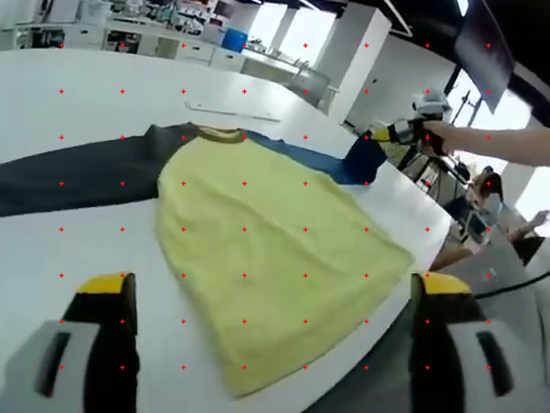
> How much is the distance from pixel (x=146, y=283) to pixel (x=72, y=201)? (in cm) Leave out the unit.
13.0
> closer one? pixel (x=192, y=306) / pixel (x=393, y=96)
pixel (x=192, y=306)
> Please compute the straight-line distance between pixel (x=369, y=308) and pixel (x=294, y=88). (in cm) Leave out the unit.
319.9
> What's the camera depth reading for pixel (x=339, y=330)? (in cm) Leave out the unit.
23.0
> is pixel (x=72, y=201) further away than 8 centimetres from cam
yes
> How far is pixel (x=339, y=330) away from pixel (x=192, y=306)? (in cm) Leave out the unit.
15.2
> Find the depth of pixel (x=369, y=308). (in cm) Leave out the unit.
26.9
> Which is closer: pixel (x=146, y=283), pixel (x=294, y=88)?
pixel (x=146, y=283)
